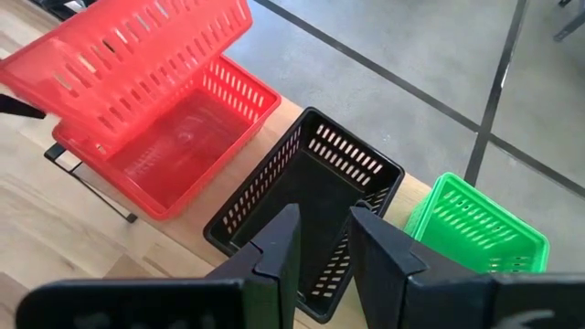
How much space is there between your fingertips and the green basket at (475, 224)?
Looks like 25.5 centimeters.
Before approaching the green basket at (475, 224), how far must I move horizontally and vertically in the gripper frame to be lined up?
Move 16.8 centimeters to the right and 10.3 centimeters down.
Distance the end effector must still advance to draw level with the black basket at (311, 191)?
18.8 centimeters along the approach axis.
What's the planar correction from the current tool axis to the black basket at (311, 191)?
To center the black basket at (311, 191) on the tool axis, the gripper moves 0.3 centimeters to the right and 7.9 centimeters down.
